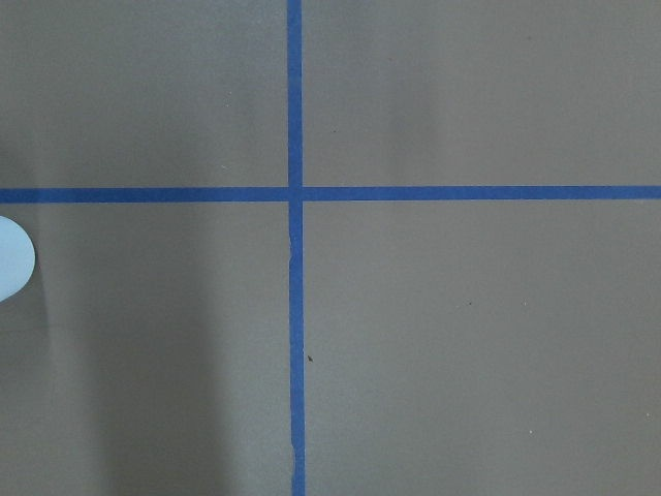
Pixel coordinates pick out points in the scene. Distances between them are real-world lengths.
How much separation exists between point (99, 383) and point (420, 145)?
0.931 ft

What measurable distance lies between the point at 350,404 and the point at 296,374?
1.81 inches

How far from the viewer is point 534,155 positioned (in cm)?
35.1

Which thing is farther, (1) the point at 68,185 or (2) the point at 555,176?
(2) the point at 555,176

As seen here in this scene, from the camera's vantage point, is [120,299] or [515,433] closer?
[120,299]

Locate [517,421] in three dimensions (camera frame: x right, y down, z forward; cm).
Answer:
(14.3, 13.4, 36.4)

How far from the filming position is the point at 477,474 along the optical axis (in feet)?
1.19

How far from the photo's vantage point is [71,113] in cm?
32.1

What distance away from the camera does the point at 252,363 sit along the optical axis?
34.3 cm

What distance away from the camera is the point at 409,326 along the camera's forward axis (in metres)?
0.35

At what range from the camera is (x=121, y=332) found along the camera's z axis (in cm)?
33.4

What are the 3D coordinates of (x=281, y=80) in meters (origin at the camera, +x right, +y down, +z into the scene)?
(-0.034, -0.116, 0.332)

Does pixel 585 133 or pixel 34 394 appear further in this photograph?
pixel 585 133

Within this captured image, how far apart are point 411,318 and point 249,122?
18.3cm

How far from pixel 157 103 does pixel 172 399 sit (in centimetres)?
20.7

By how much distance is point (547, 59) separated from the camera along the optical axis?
34.7 centimetres

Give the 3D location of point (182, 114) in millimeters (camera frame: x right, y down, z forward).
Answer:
(-102, -91, 327)

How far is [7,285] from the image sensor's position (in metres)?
0.29

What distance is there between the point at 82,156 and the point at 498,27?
306mm

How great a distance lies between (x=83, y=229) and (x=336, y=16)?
0.23m

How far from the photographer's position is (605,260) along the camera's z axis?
14.23 inches
